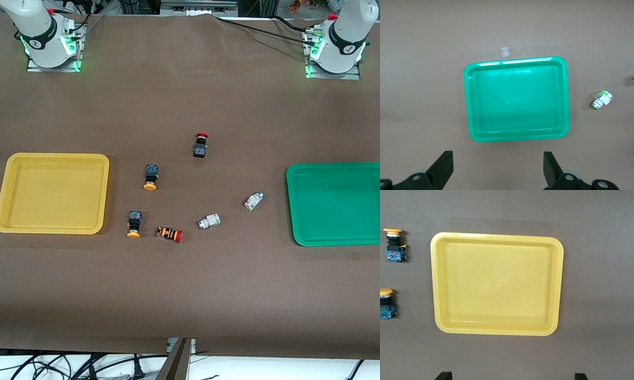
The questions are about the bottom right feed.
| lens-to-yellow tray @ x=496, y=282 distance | 0.568 m |
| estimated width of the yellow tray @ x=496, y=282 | 0.334 m |
